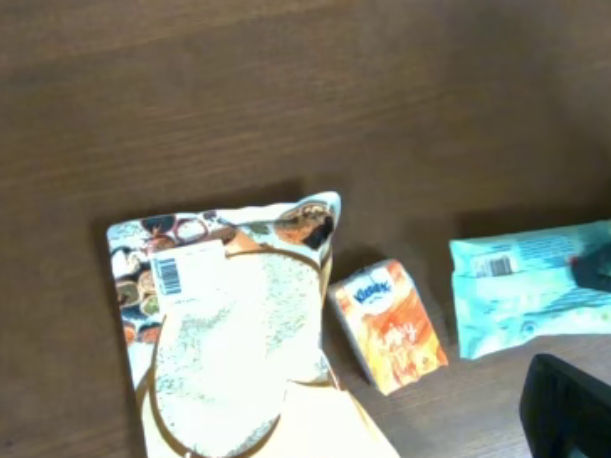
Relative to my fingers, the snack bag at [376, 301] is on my right.
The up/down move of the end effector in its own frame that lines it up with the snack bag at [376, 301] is 5.6in down.
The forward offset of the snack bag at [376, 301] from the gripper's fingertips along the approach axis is 8.4in.
